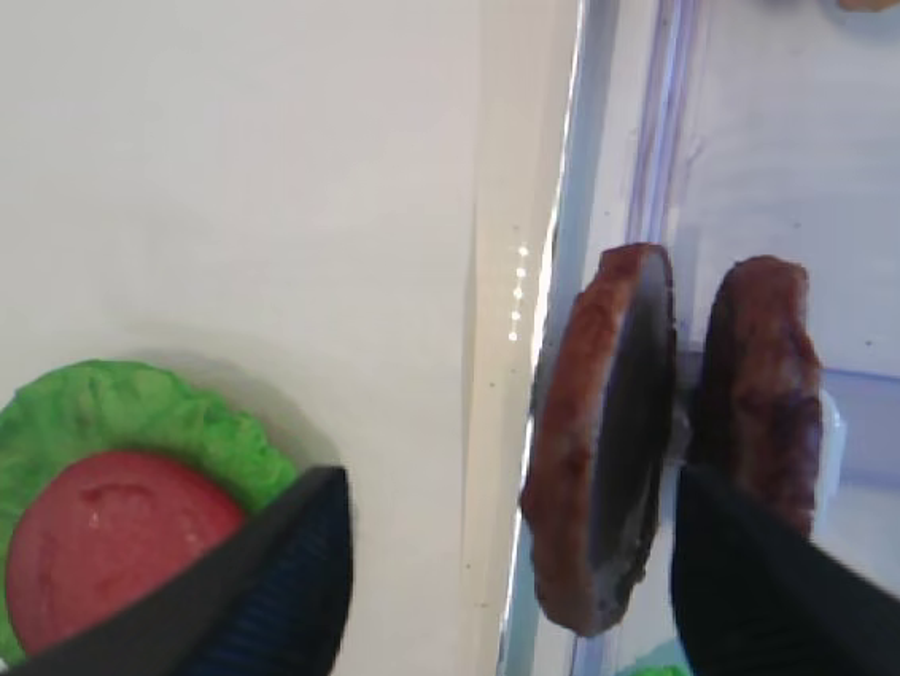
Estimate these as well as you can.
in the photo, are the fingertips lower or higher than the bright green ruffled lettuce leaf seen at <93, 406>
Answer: lower
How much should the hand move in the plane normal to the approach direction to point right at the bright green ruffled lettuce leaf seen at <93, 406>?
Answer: left 0.129m; down 0.035m
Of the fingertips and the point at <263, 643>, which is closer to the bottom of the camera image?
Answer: the point at <263, 643>
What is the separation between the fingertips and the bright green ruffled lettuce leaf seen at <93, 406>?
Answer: 0.176m
